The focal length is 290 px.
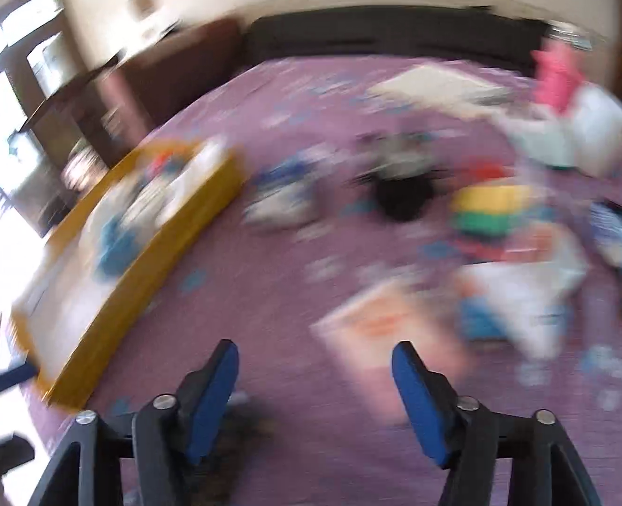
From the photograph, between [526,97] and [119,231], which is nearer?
[119,231]

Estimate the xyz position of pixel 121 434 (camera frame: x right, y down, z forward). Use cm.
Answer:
(-5.5, 5.1, 5.7)

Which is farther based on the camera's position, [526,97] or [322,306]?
[526,97]

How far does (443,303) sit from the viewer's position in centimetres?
18.5

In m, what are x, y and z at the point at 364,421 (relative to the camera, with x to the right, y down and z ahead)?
(0.031, 0.099, 0.147)

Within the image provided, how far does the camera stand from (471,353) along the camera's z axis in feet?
0.520

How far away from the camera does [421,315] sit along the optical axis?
0.598 ft

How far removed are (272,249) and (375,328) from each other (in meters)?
0.110

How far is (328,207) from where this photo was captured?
0.861ft

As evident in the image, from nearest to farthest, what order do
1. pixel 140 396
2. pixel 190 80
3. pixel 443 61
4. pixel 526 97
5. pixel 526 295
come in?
pixel 526 295 → pixel 140 396 → pixel 526 97 → pixel 443 61 → pixel 190 80

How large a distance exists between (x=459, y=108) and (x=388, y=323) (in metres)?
0.350

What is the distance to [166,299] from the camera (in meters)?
0.231

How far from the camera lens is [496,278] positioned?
140mm

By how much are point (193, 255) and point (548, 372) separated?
309 millimetres

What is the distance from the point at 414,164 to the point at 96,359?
1.004 feet

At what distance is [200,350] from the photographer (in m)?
0.195

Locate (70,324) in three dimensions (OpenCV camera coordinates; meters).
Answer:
(-0.268, 0.075, 0.230)

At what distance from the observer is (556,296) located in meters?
0.114

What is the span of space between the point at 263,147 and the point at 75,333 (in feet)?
1.036

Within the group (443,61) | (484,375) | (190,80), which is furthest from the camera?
(190,80)

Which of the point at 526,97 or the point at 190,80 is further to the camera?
the point at 190,80

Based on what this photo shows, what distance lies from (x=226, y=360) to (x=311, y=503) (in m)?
0.109

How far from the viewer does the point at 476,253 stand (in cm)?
16.8
